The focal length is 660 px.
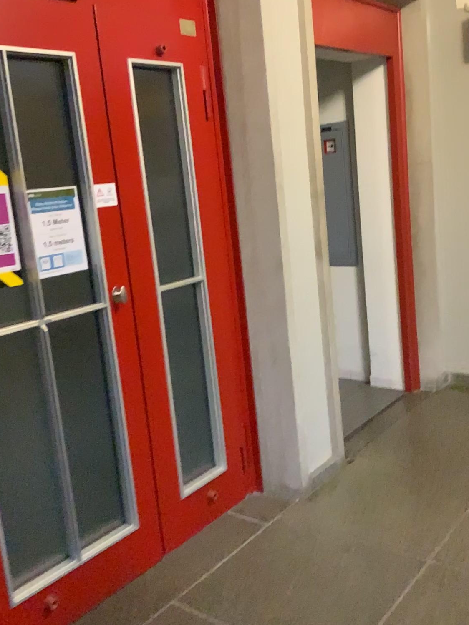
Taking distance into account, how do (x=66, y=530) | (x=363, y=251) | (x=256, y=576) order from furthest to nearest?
(x=363, y=251) → (x=256, y=576) → (x=66, y=530)

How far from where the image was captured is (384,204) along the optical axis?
13.5 ft

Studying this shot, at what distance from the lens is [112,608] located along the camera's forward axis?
243 centimetres

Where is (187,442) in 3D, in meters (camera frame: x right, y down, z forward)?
(-0.20, 0.57, 2.95)

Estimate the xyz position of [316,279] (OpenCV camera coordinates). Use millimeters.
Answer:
(387, -155, 3123)

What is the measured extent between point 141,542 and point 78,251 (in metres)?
1.16

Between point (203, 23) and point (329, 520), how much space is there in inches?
85.6

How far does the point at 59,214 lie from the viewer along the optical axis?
2.29 meters

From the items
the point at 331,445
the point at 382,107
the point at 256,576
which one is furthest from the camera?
the point at 382,107

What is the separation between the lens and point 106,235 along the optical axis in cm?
242

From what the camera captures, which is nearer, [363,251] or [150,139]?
[150,139]

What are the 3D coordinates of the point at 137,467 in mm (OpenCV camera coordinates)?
(-370, 593, 2582)

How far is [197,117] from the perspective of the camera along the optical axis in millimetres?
2758

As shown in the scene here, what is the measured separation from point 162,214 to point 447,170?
2.03 m

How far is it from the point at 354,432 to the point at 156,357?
64.4 inches

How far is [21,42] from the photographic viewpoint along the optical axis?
2.05m

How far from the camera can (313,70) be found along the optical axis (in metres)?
4.00

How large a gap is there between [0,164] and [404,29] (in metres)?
2.45

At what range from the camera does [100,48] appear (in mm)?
2329

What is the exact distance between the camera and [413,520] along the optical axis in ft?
9.18

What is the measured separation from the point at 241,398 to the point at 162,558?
2.44 feet

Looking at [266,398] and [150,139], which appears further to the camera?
[266,398]
